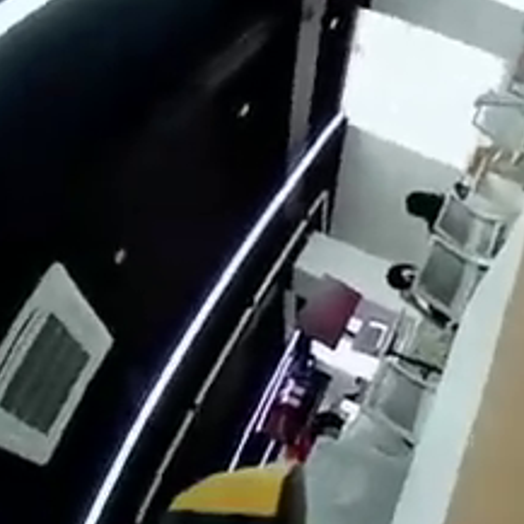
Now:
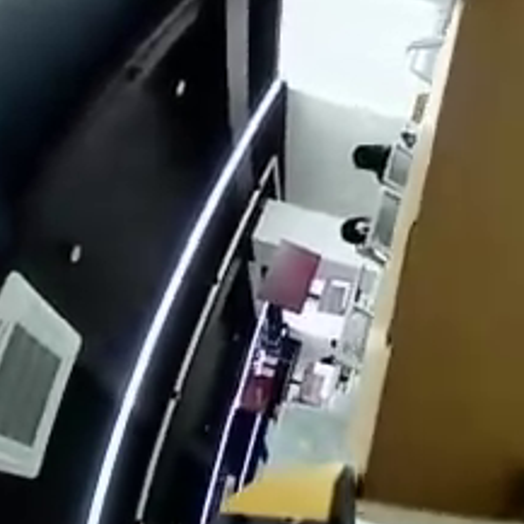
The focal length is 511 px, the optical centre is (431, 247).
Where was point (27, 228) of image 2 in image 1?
[75, 222]
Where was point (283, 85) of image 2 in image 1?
[344, 121]
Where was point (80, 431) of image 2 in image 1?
[97, 427]
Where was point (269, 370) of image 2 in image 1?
[295, 399]
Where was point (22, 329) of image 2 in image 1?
[56, 320]
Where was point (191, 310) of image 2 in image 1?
[224, 328]
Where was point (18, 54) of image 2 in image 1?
[90, 50]
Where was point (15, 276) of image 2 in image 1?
[57, 267]
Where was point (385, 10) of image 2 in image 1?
[452, 60]
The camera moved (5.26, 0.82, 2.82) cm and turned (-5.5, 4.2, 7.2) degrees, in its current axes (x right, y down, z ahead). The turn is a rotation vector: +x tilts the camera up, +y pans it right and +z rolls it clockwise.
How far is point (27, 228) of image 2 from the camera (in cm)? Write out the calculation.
In image 1: (75, 222)
Lens distortion: too large to triangulate
Depth ≈ 215.9 cm
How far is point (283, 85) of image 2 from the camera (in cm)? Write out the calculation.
In image 1: (344, 121)
Lens distortion: too large to triangulate
Depth ≈ 567.5 cm
